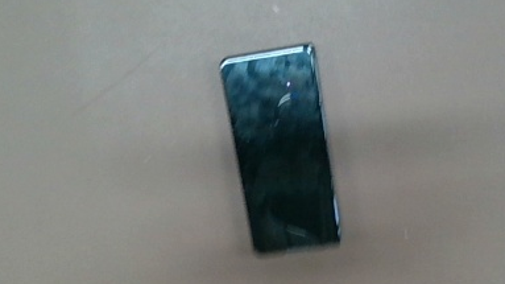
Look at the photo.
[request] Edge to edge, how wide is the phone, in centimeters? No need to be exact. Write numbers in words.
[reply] Seven centimetres
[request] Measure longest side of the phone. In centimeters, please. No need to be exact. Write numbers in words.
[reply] Fifteen centimetres
